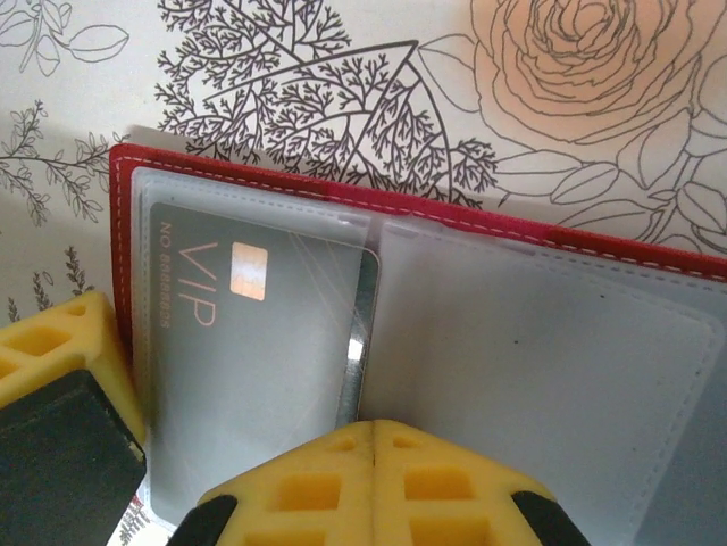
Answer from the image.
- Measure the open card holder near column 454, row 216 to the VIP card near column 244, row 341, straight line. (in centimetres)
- My estimate is 5.7 cm.
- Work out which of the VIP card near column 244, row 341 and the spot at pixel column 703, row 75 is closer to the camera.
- The closer one is the spot at pixel column 703, row 75.
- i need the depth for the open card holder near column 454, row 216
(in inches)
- 3.2 in, roughly.
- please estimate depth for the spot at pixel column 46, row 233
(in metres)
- It's about 0.130 m away.
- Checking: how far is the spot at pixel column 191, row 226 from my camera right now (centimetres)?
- 10.2 cm, roughly.
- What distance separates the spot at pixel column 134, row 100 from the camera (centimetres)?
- It's 10.8 cm away.
